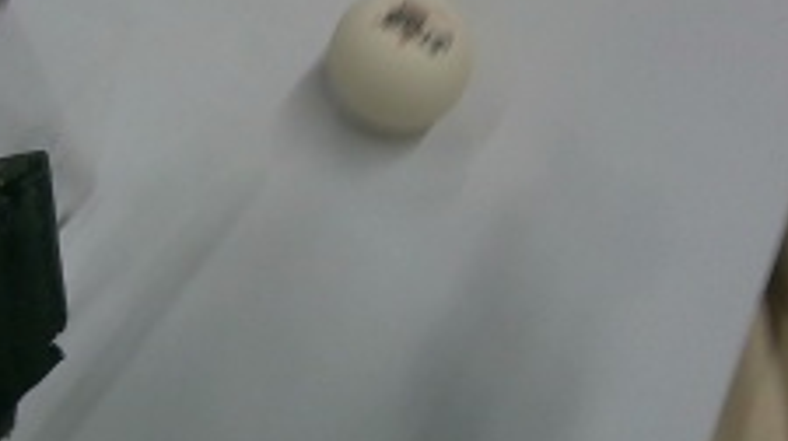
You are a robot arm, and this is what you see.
Is the white ping-pong ball at [397, 61]'s width under 20 millimetres? Reply YES or NO.

NO.

How far is the white ping-pong ball at [397, 61] from where the picture was taken? In mm, please.

Around 196 millimetres.

